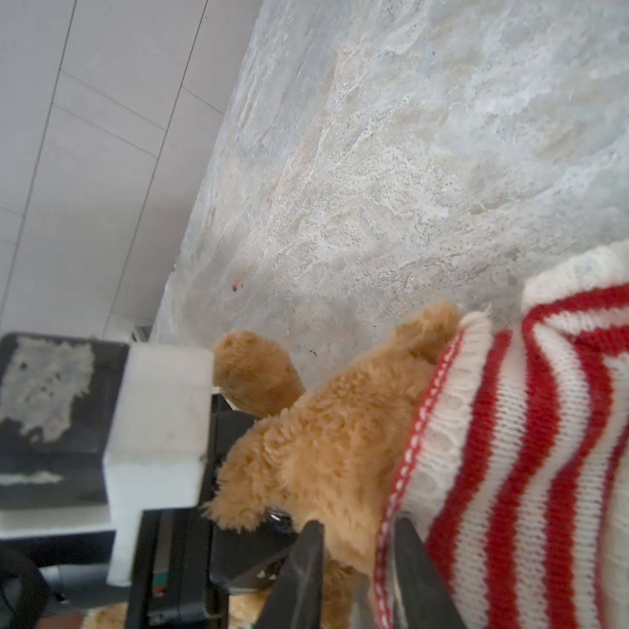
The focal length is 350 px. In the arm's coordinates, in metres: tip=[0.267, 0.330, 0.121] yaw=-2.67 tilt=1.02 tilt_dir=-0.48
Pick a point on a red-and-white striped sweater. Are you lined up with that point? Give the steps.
Red-and-white striped sweater: pixel (546, 435)
Spot straight below the gripper: (365, 537)
Error right in the picture ≈ 0.043 m
Error up in the picture ≈ 0.025 m
Picture right, in the arm's axes = (cos(yaw), sin(yaw)) = (cos(-2.67), sin(-2.67)) = (-0.891, -0.454)
Picture up, in the arm's axes = (-sin(yaw), cos(yaw)) = (0.454, -0.891)
Move = error right · picture right + error up · picture up = 0.043 · (-0.891, -0.454) + 0.025 · (0.454, -0.891) = (-0.027, -0.042) m
New position = tip + move = (0.267, 0.330) + (-0.027, -0.042) = (0.240, 0.288) m
Length of the move = √((-0.027)² + (-0.042)²) = 0.050 m
Lined up (within 0.02 m)? 0.050 ≥ 0.02, so no
